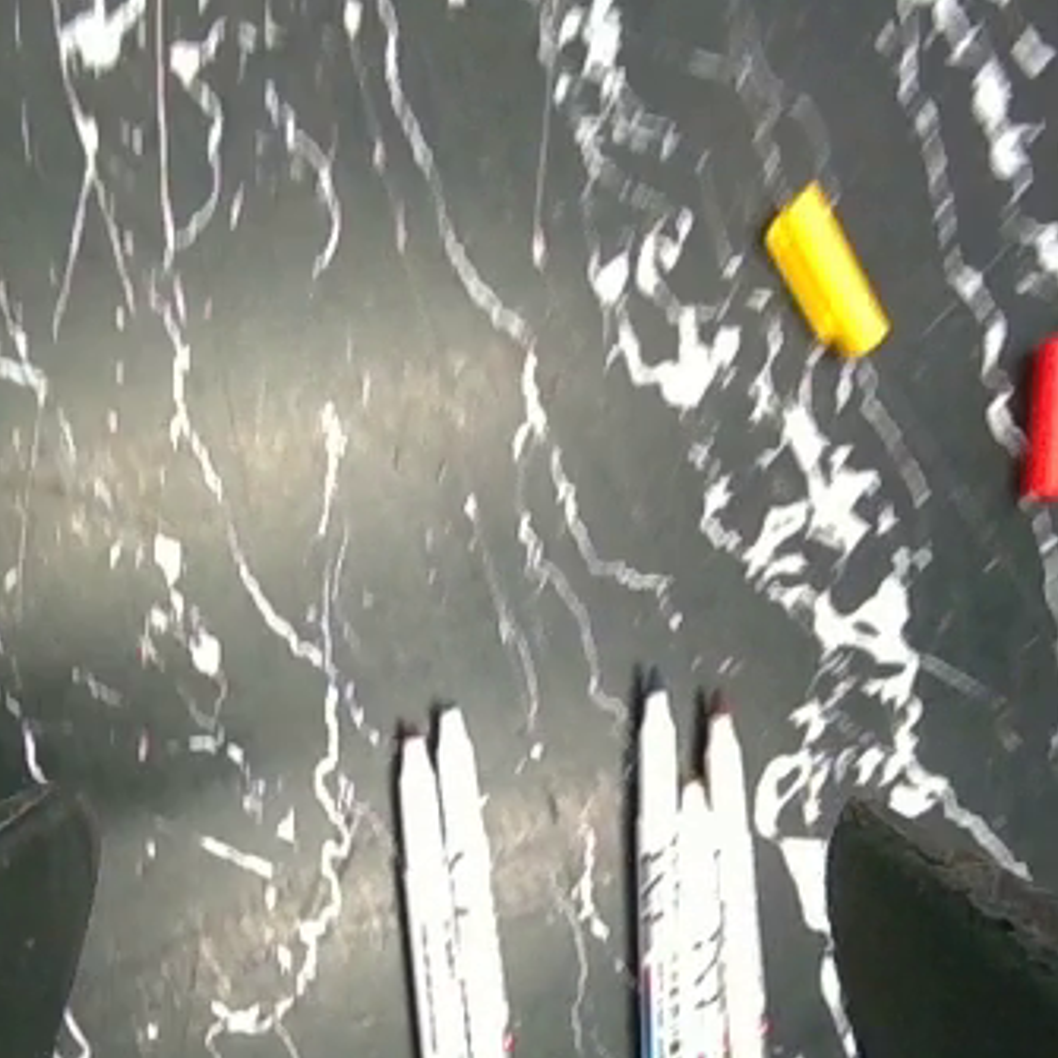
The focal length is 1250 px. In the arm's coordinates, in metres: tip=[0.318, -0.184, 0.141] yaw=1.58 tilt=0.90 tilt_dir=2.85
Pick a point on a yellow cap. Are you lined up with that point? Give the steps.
Yellow cap: at (810, 244)
Going straight down, the gripper lands at: (256, 729)
Gap right in the picture: about 0.134 m
Gap up in the picture: about 0.117 m
Picture right, in the arm's axes = (cos(yaw), sin(yaw)) = (cos(1.58), sin(1.58)) = (-0.009, 1.000)
Picture up, in the arm's axes = (-sin(yaw), cos(yaw)) = (-1.000, -0.009)
Move = gap right * picture right + gap up * picture up = 0.134 * (-0.009, 1.000) + 0.117 * (-1.000, -0.009) = (-0.118, 0.133) m
New position = tip + move = (0.318, -0.184) + (-0.118, 0.133) = (0.200, -0.051) m
Distance to move = sqrt((-0.118)^2 + 0.133^2) = 0.178 m
Lined up (within 0.02 m)? 0.178 >= 0.02, so no
